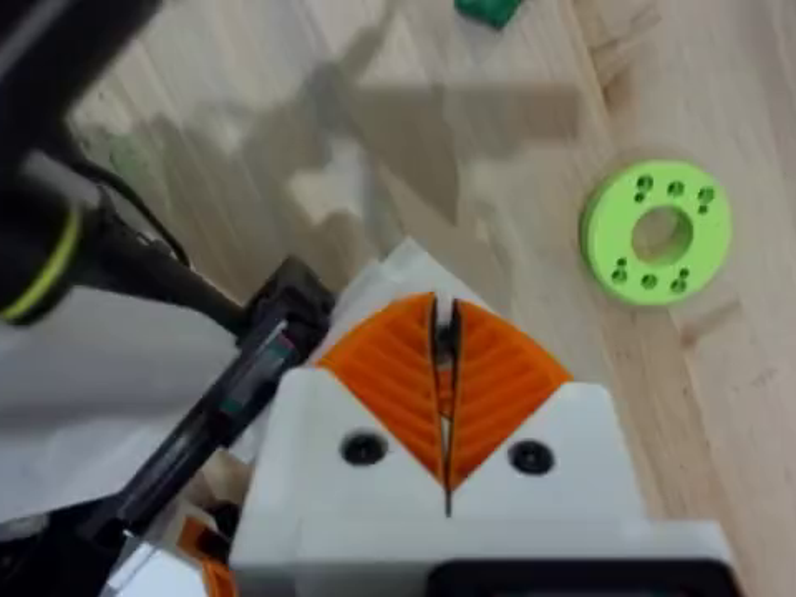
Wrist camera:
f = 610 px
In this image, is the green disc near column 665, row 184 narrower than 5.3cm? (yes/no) No
